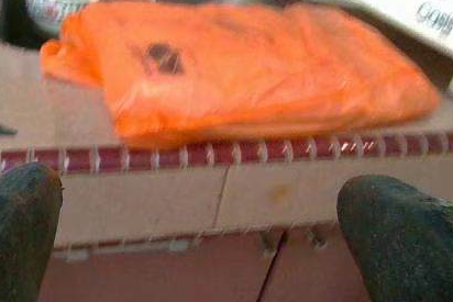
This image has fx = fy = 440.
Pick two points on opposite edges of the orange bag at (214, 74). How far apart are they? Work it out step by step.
Physical size: about 31.0 cm
Edges: (45, 74), (422, 74)
Apparent size = 422 - 45 = 377 px
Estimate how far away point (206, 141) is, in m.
0.31
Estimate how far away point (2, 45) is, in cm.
40.5
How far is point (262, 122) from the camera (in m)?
0.30
